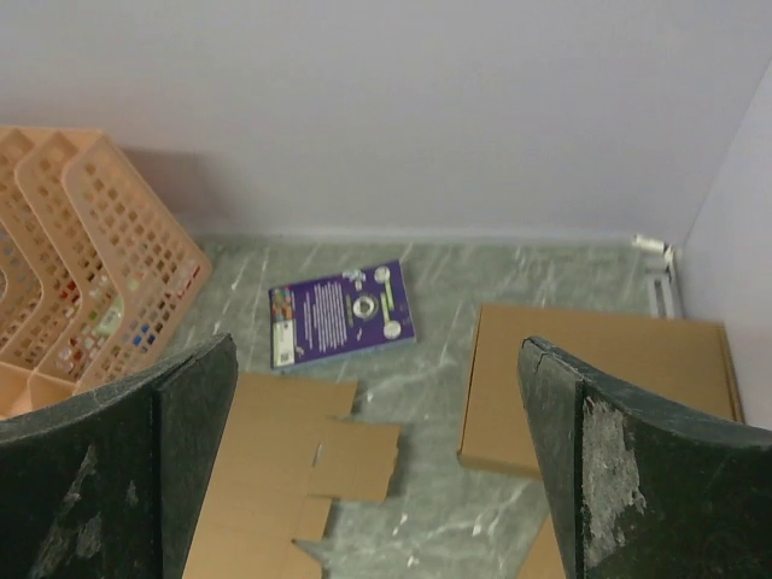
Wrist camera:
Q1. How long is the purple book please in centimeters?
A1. approx. 19.2 cm

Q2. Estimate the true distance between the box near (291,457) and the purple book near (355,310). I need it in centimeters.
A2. approx. 20.5 cm

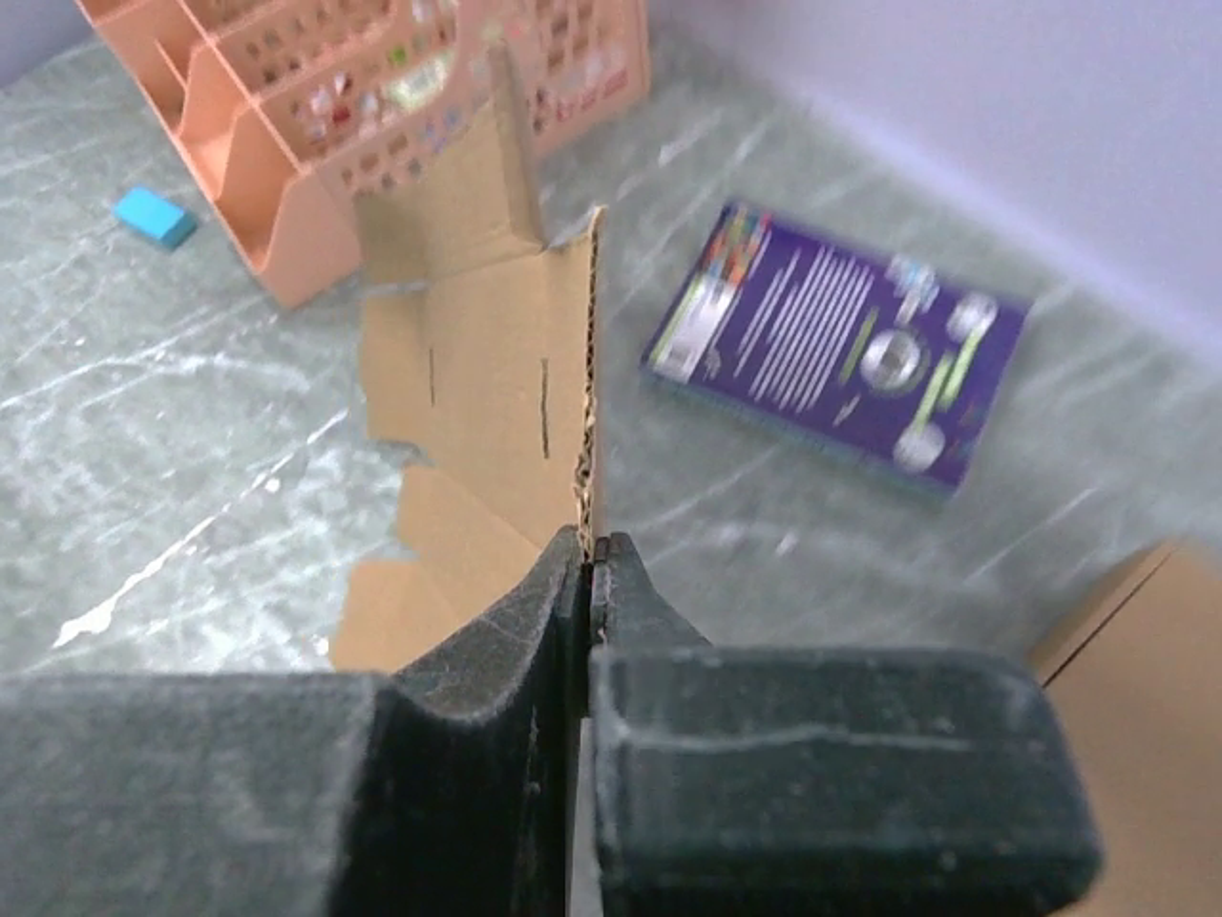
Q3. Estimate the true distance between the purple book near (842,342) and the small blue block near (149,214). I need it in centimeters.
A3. approx. 51.1 cm

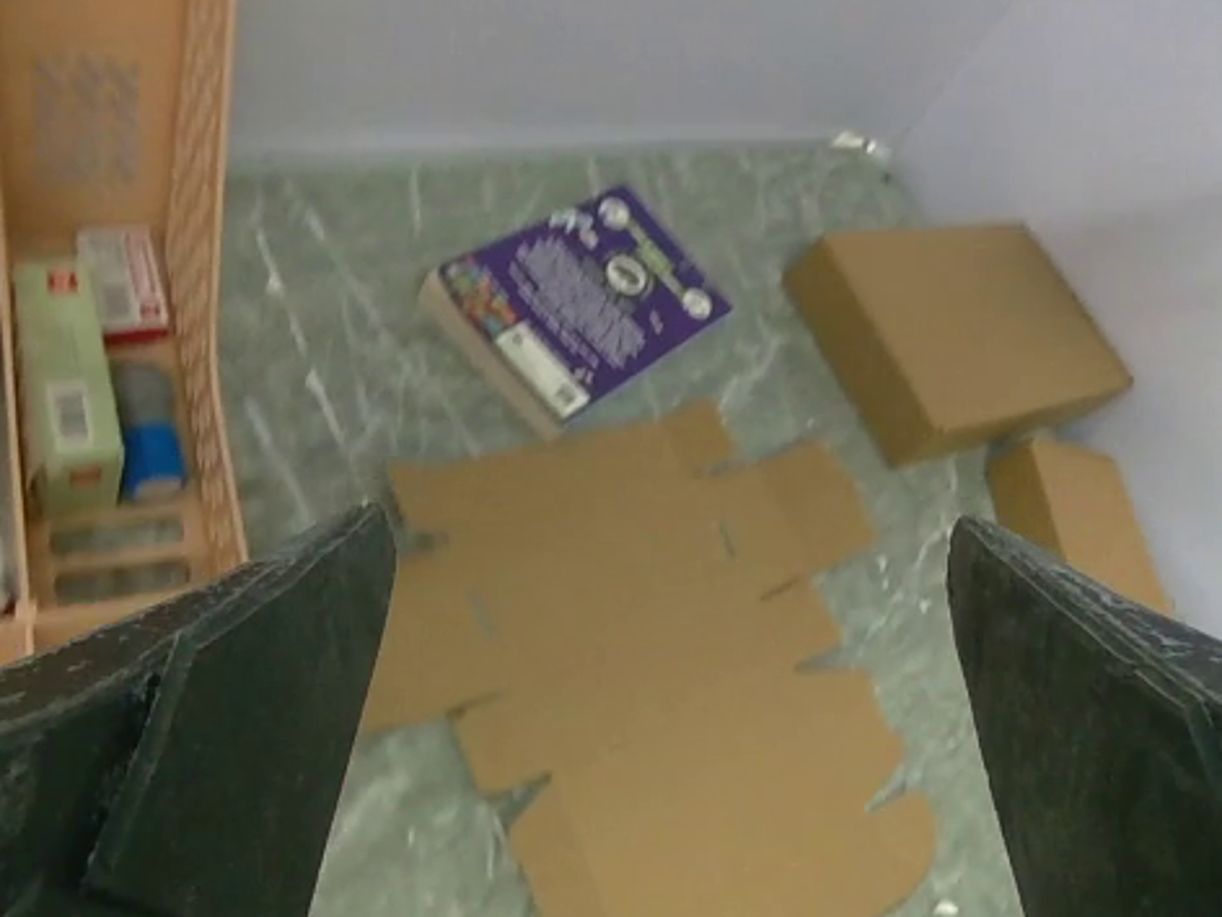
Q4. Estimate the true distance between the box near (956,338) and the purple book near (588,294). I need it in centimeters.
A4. approx. 29.3 cm

